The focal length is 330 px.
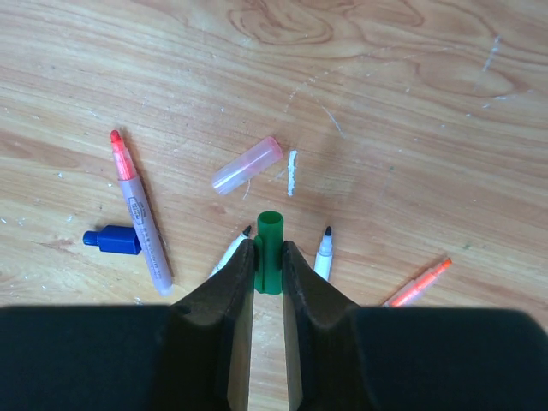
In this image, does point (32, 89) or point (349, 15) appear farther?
point (32, 89)

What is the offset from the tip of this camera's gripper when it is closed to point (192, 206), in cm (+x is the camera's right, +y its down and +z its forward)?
(-3.9, -1.8, 4.2)

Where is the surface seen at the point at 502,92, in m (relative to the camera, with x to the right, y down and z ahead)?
(0.104, -0.050, 0.149)

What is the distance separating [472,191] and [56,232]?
0.802ft

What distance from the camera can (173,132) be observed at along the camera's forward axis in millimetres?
172

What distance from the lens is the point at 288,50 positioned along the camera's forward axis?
0.489 feet

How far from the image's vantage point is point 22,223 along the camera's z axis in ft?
0.685

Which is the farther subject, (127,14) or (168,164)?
(168,164)

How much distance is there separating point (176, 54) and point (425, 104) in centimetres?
11.8

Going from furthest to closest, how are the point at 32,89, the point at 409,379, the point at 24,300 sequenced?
the point at 24,300 > the point at 32,89 > the point at 409,379

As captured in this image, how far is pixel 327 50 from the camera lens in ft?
0.484

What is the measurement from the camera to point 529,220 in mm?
175

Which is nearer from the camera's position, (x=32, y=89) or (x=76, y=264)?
(x=32, y=89)

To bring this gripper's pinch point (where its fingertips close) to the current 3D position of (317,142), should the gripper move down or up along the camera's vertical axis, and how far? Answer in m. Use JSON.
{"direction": "up", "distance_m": 0.050}

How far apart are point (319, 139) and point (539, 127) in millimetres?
101

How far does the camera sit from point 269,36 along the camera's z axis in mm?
147

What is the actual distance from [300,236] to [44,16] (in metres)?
0.166

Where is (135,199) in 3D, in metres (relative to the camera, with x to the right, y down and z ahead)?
(-0.074, -0.002, 0.181)

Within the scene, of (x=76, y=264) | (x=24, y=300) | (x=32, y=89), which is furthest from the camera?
(x=24, y=300)

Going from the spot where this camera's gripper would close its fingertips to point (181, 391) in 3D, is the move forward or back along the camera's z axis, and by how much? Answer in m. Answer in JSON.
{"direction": "back", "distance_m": 0.110}

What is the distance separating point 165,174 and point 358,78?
0.364 feet

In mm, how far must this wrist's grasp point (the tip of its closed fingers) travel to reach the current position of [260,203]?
42

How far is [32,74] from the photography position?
16.5cm

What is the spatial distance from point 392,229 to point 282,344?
4.58 inches

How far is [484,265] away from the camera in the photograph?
0.190 m

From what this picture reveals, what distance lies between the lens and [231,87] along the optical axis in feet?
0.521

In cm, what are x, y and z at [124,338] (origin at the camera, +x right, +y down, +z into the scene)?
(-1.4, 1.3, 3.2)
